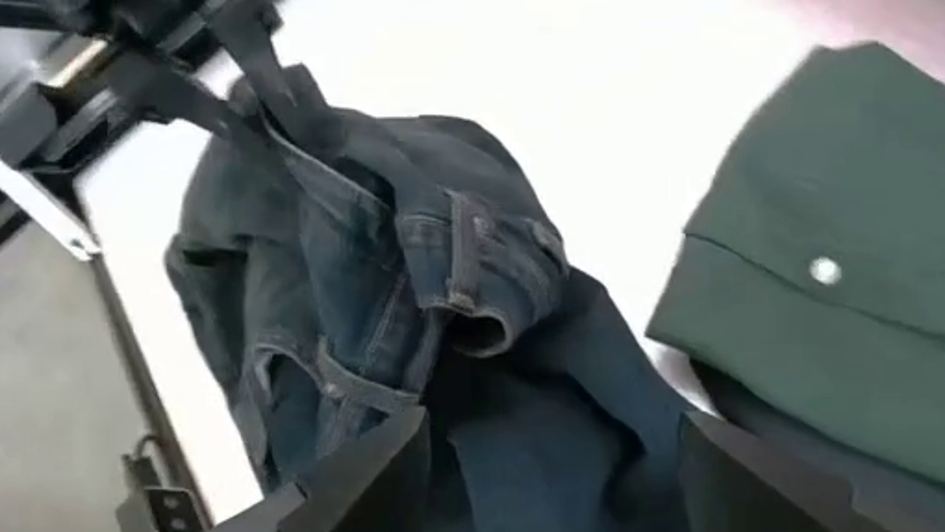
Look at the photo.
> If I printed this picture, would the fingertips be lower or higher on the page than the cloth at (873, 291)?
Lower
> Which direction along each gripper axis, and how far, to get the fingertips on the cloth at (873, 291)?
16.4 centimetres to the right, 2.5 centimetres down, 17.3 centimetres forward
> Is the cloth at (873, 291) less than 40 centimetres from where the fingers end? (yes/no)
Yes
